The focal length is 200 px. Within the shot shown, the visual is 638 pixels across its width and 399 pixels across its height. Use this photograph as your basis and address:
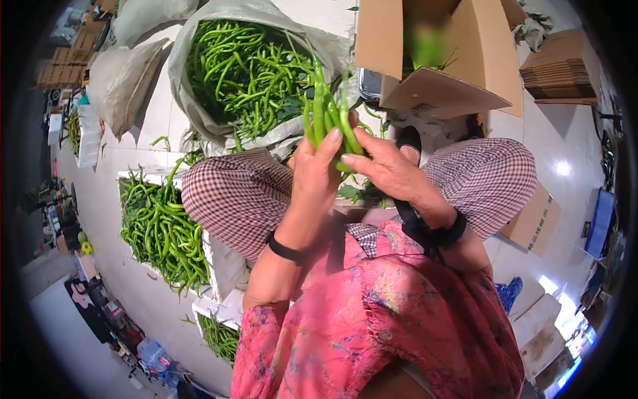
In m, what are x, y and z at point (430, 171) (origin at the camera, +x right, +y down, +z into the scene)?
(0.266, -0.040, 0.441)

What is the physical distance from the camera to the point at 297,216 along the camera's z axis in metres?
0.276

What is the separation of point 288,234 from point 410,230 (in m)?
0.197

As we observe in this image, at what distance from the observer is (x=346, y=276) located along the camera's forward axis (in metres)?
0.280

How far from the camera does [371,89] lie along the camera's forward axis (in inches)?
20.50

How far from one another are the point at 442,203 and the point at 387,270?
0.401ft

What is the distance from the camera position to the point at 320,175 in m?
0.255

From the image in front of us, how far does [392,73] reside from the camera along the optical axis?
288mm

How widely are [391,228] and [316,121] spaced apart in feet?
0.895

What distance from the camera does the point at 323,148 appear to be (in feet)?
0.825

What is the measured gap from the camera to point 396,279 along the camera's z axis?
0.819 feet

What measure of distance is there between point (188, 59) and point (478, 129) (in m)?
1.026

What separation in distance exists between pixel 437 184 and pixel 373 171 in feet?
0.850

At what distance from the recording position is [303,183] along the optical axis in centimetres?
26.0

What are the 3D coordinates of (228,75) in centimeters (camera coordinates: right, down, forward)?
(-30.1, -36.9, 54.8)

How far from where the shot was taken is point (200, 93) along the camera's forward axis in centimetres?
55.6

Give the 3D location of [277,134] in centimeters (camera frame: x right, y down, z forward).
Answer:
(-13.2, -16.6, 60.7)
